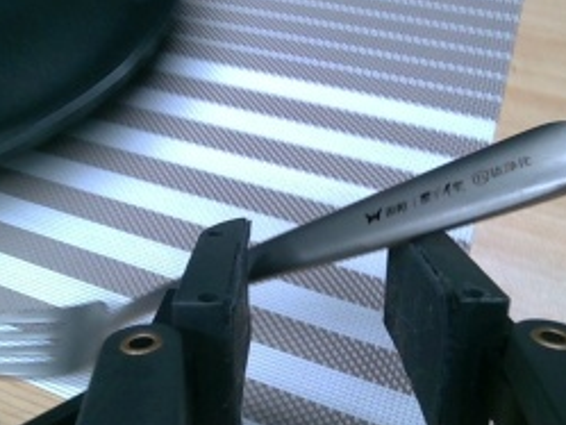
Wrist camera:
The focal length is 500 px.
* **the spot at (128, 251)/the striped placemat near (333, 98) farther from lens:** the striped placemat near (333, 98)
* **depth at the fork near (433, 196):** 8.3 centimeters
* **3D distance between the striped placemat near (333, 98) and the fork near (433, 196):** 13.3 centimeters
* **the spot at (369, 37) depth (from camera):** 22.6 centimeters
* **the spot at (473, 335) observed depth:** 7.0 centimeters
